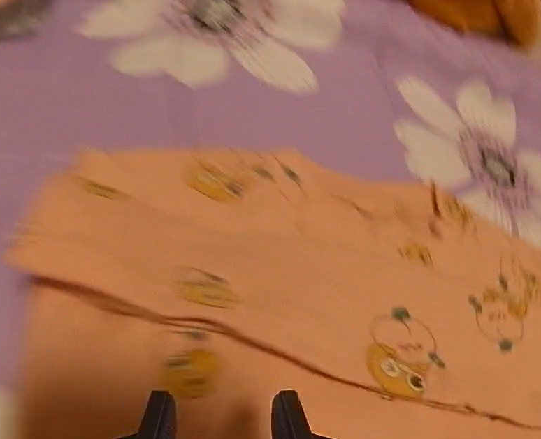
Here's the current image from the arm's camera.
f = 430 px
lens-to-point at (305, 190) distance: 26.1 cm
depth reading for the point at (428, 172): 32.5 cm
camera distance the point at (156, 36) minus the point at (83, 264): 16.9 cm
the point at (523, 243) distance from viewpoint: 30.4 cm
measured depth of the point at (246, 37): 37.6 cm
